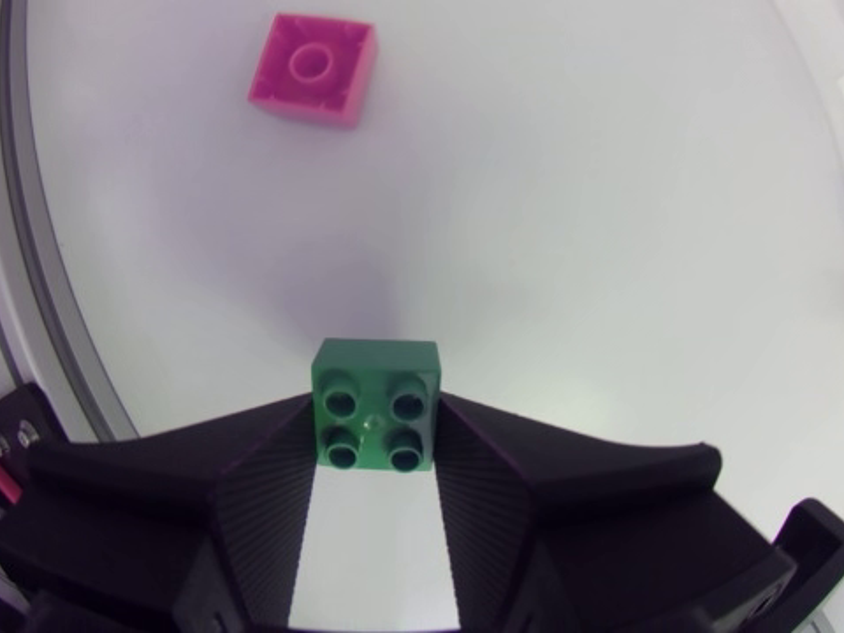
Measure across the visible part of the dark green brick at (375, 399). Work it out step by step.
Real span ≈ 3.5 cm
Edge pixels: (373, 469), (377, 339)
Span in pixels = √((377 - 373)² + (469 - 339)²) = 130 px
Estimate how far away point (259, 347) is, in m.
0.141
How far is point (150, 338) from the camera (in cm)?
14.5
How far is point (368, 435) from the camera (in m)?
0.097
